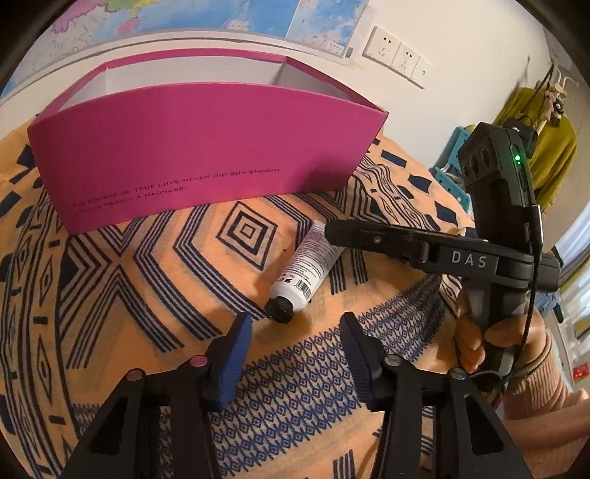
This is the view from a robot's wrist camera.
Roughly how far is the open magenta box at (206, 155) from the black cap at (280, 309) in the actual scene in meters?
0.115

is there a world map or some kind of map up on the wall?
yes, there's a map

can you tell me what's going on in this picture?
a hand is holding a black gripper device over a table with a patterned orange and navy cloth, where a pink box and a small white tube with a black cap are sitting.

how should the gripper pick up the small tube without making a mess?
grip it gently around the body so it doesn't get squeezed and leak.

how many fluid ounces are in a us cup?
there are 8 fluid ounces in a us cup.

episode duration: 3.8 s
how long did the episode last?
it lasted 3.8 s.

